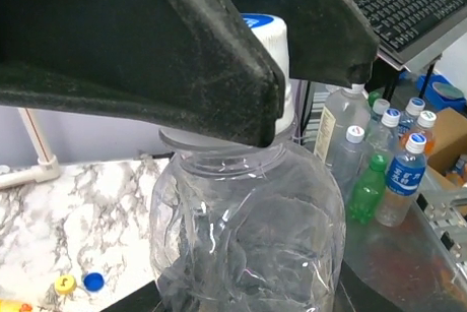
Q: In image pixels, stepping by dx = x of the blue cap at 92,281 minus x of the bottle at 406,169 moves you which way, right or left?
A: left
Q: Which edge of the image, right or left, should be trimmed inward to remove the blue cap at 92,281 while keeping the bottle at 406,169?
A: left
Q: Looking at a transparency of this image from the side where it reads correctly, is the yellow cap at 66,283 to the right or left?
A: left
